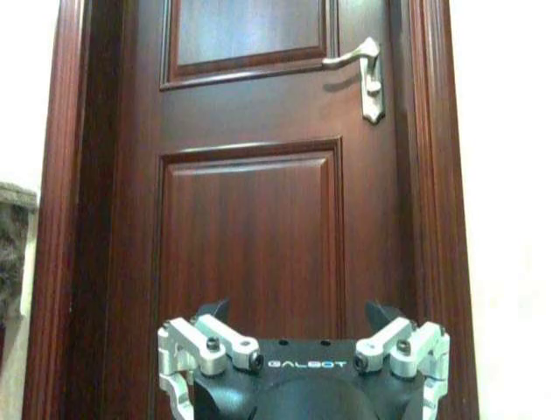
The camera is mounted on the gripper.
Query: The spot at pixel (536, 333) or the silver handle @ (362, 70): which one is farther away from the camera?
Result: It would be the silver handle @ (362, 70).
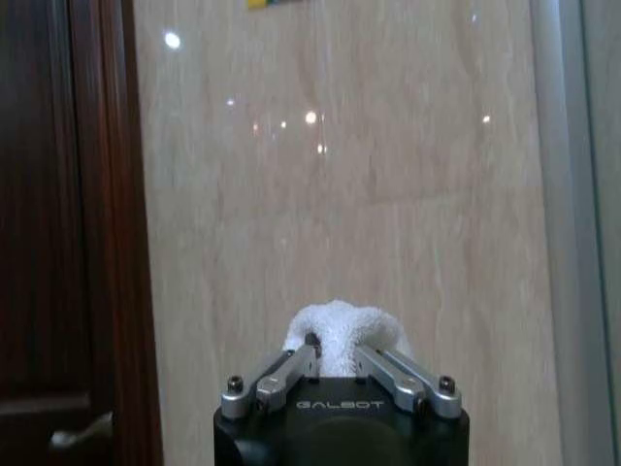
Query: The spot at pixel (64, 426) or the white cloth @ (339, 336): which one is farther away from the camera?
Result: It would be the spot at pixel (64, 426).
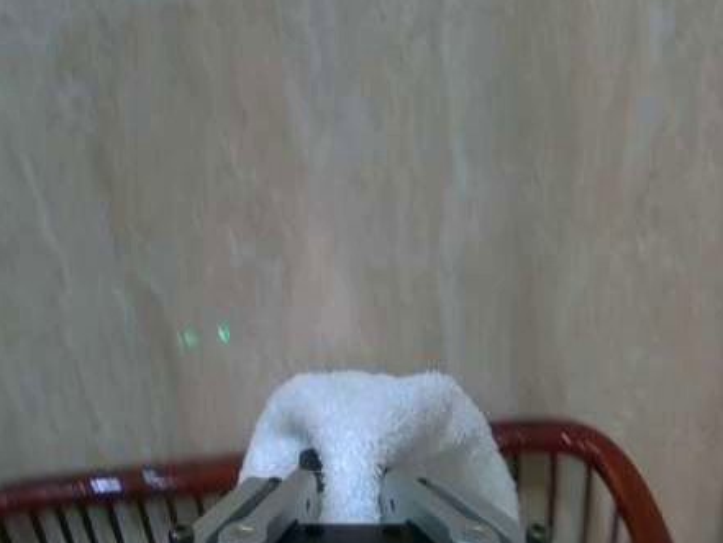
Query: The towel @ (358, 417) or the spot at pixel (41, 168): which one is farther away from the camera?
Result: It would be the spot at pixel (41, 168).
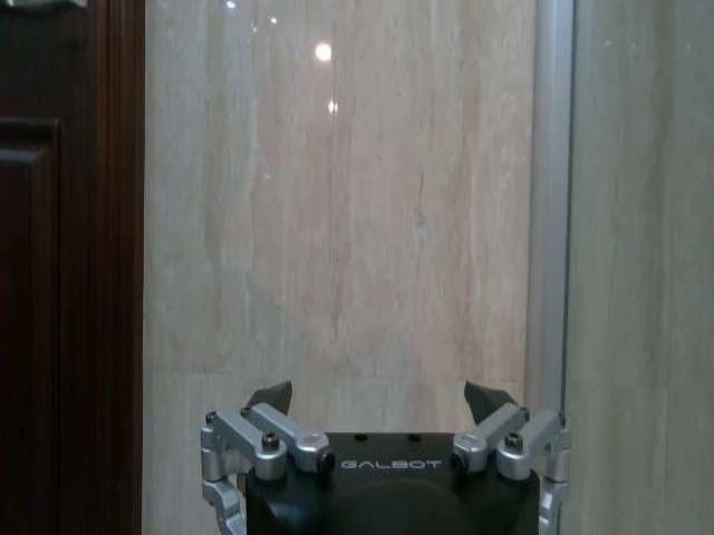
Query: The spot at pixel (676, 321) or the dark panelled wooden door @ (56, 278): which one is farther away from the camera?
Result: It would be the dark panelled wooden door @ (56, 278).
